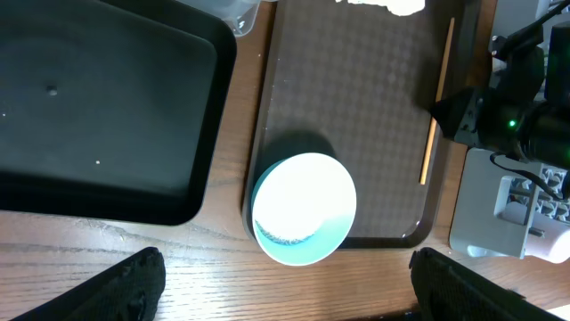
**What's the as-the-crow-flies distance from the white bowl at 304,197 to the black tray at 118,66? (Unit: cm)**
22.5 centimeters.

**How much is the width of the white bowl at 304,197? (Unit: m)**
0.115 meters.

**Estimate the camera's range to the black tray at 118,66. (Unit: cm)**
25.3 centimeters.

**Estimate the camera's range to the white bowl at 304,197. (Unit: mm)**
334 millimeters.

